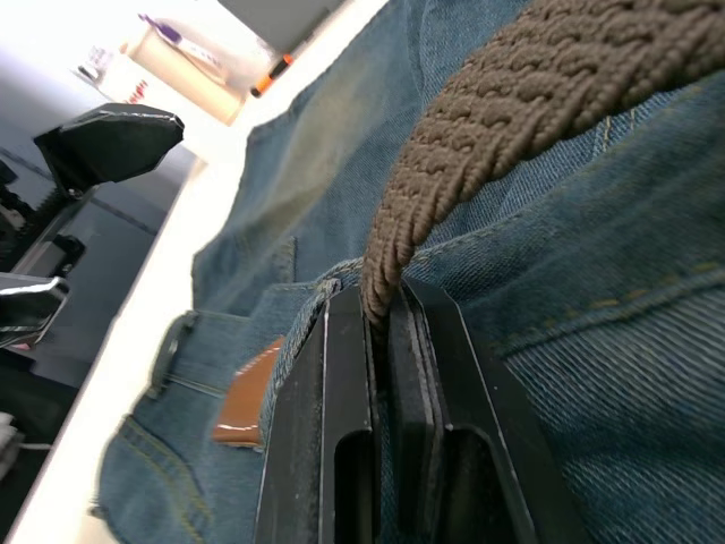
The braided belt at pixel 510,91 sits 2.5 in from the camera.
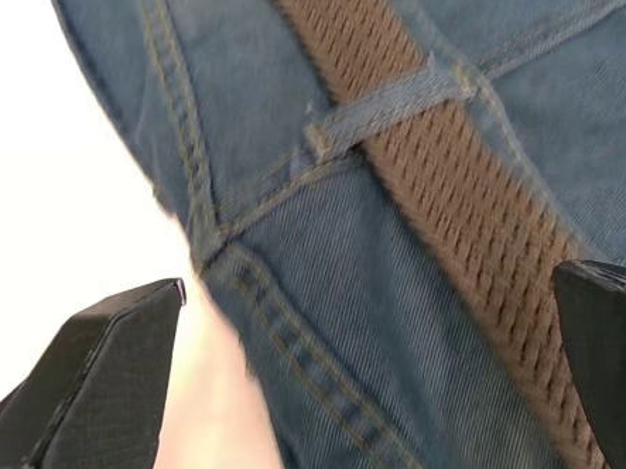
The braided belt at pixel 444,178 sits 5.5 in from the camera.
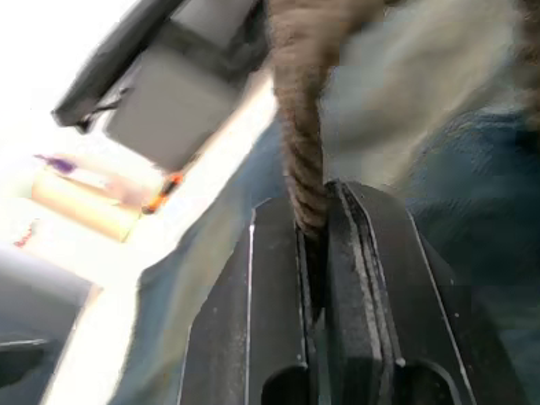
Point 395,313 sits 2.5 in from the camera.
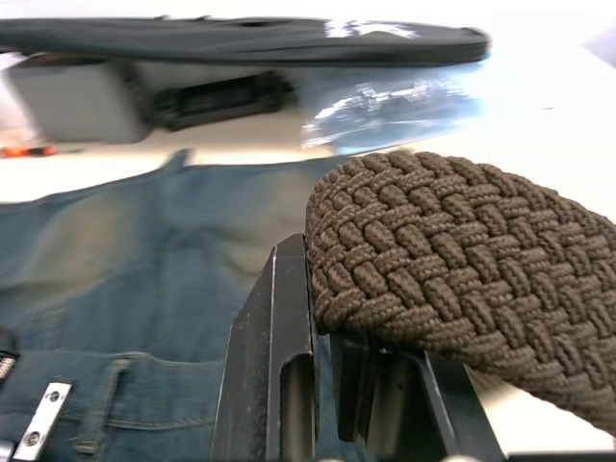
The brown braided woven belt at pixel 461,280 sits 2.4 in from the camera.
